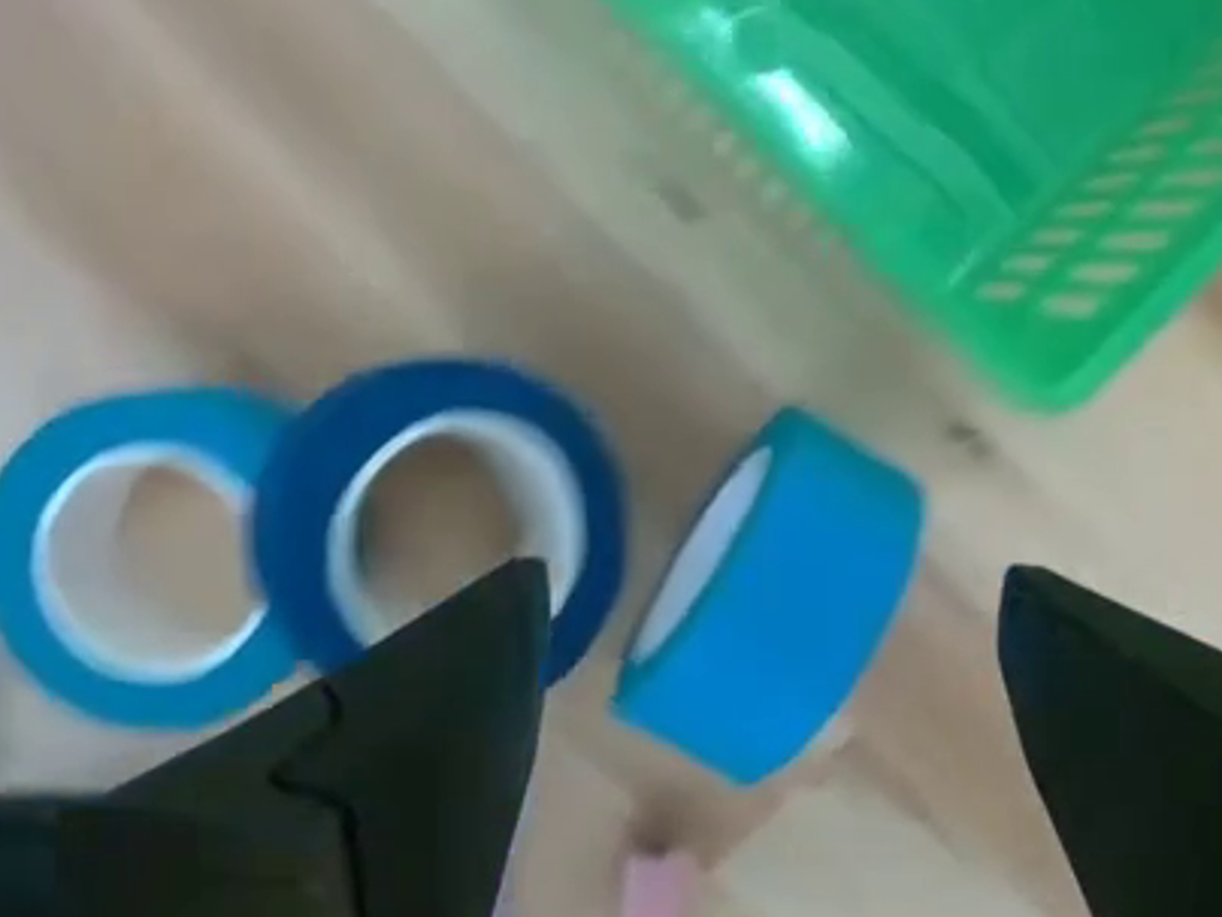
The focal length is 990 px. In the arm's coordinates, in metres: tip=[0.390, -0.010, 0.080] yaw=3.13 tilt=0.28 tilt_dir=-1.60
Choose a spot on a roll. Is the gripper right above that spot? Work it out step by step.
Roll: pixel (403, 404)
Where the gripper would land: (757, 546)
Error right in the picture ≈ -0.056 m
Error up in the picture ≈ 0.019 m
Picture right, in the arm's axes = (cos(yaw), sin(yaw)) = (cos(3.13), sin(3.13)) = (-1.000, 0.012)
Picture up, in the arm's axes = (-sin(yaw), cos(yaw)) = (-0.012, -1.000)
Move = error right · picture right + error up · picture up = -0.056 · (-1.000, 0.012) + 0.019 · (-0.012, -1.000) = (0.056, -0.020) m
Goal = tip + move = (0.390, -0.010) + (0.056, -0.020) = (0.446, -0.030) m
Length of the move = √(0.056² + (-0.020)²) = 0.059 m
Lined up (within 0.02 m)? 0.059 ≥ 0.02, so no
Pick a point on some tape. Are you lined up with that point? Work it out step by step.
Tape: pixel (775, 606)
Where the gripper would land: (757, 546)
Error right in the picture ≈ 0.003 m
Error up in the picture ≈ -0.009 m
Picture right, in the arm's axes = (cos(yaw), sin(yaw)) = (cos(3.13), sin(3.13)) = (-1.000, 0.012)
Picture up, in the arm's axes = (-sin(yaw), cos(yaw)) = (-0.012, -1.000)
Move = error right · picture right + error up · picture up = 0.003 · (-1.000, 0.012) + (-0.009) · (-0.012, -1.000) = (-0.003, 0.009) m
Goal = tip + move = (0.390, -0.010) + (-0.003, 0.009) = (0.387, -0.001) m
Length of the move = √((-0.003)² + 0.009²) = 0.009 m
Lined up (within 0.02 m)? 0.009 < 0.02, so yes
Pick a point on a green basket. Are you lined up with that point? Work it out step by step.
Green basket: pixel (1042, 71)
Where the gripper would land: (757, 546)
Error right in the picture ≈ 0.060 m
Error up in the picture ≈ 0.084 m
Picture right, in the arm's axes = (cos(yaw), sin(yaw)) = (cos(3.13), sin(3.13)) = (-1.000, 0.012)
Picture up, in the arm's axes = (-sin(yaw), cos(yaw)) = (-0.012, -1.000)
Move = error right · picture right + error up · picture up = 0.060 · (-1.000, 0.012) + 0.084 · (-0.012, -1.000) = (-0.061, -0.083) m
Goal = tip + move = (0.390, -0.010) + (-0.061, -0.083) = (0.329, -0.093) m
Length of the move = √((-0.061)² + (-0.083)²) = 0.103 m
Lined up (within 0.02 m)? 0.103 ≥ 0.02, so no
